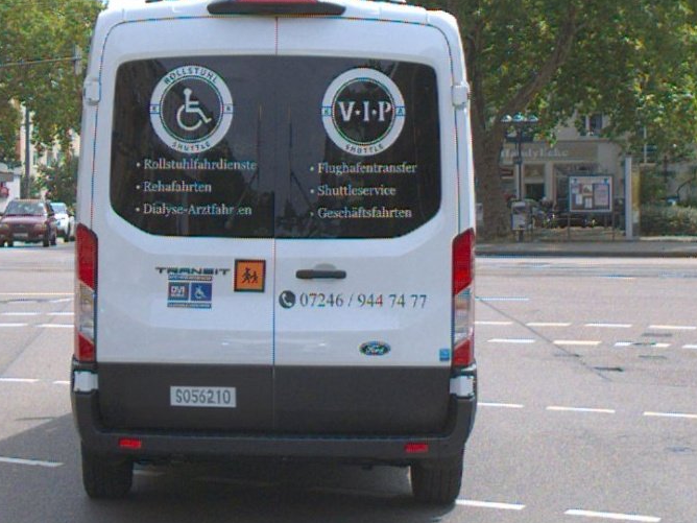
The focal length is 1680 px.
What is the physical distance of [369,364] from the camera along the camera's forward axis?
25.3ft

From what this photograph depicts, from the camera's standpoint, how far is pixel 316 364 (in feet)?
25.2

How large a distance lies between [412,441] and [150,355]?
125 cm

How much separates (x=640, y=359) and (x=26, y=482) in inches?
306

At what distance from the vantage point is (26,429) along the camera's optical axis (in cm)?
1141

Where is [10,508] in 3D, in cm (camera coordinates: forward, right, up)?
(853, -172, -120)

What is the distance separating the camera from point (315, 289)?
7.69 metres

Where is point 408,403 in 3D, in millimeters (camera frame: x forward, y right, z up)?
(7688, 267, -611)

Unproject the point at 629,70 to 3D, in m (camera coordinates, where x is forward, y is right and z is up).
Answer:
(60.45, 9.96, 6.50)

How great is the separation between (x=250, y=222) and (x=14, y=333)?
11.7 meters

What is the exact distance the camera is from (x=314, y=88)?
774 cm

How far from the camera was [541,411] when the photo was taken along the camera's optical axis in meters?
12.4

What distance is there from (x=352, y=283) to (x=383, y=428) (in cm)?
65

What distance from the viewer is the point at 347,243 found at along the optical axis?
7.70m

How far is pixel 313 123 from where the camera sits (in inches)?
303

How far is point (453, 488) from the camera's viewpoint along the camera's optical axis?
8.58 meters
